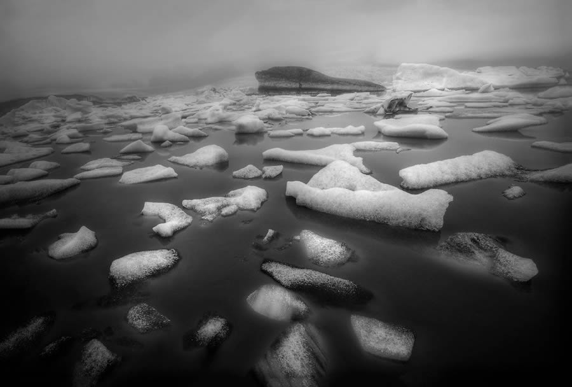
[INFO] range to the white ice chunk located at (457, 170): 4.28 meters
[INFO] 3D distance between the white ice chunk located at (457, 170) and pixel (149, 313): 4.34 meters
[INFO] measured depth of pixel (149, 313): 3.12 meters
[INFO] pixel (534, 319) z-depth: 2.99 meters
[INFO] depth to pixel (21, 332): 3.07 meters
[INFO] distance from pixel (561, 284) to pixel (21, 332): 5.60 meters
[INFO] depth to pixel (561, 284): 3.13 meters
